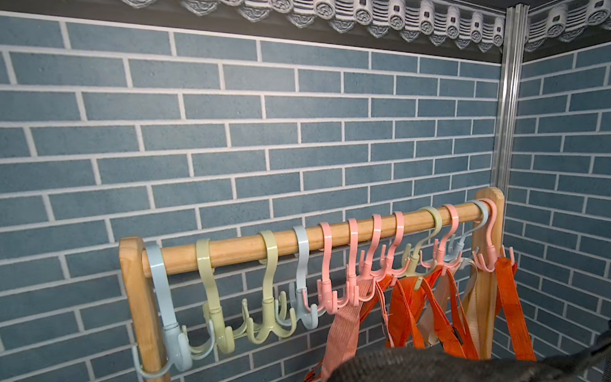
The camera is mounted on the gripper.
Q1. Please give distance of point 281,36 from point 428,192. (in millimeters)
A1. approx 456mm

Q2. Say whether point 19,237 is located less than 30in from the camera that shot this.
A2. yes

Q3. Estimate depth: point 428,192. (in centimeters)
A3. Approximately 71.9cm.

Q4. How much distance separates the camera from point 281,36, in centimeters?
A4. Maybe 53.1cm.

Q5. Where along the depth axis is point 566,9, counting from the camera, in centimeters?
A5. Estimated at 64.4cm.

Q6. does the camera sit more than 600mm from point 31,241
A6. no

